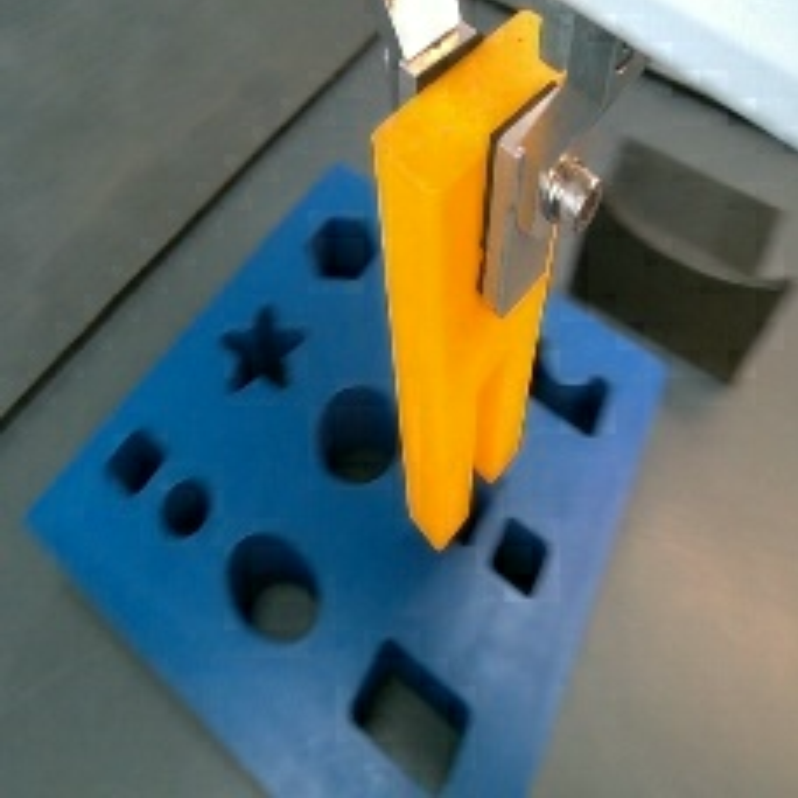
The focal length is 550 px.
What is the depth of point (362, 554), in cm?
24.3
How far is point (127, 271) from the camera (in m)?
0.361
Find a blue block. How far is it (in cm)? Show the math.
Pixel: (239, 523)
Edge pixels: (184, 333), (569, 669)
Size in pixels = sqrt((569 - 184)**2 + (669 - 333)**2) = 511 px
True size ~ 22.7 cm
Distance = focal length * true size / size in pixels = 550 * 22.7 / 511 = 24.4 cm
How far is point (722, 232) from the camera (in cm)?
39.5
